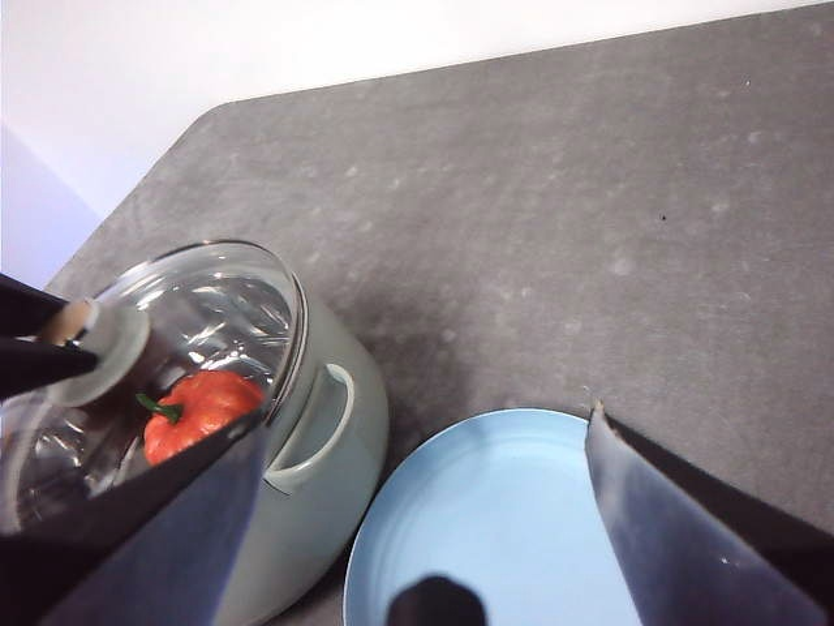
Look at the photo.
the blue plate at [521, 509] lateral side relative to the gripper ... Right.
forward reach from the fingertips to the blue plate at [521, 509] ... 181 millimeters.
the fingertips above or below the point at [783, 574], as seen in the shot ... Above.
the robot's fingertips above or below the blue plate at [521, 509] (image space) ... Above.
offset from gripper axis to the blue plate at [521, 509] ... Right: 59 millimeters, down: 175 millimeters.
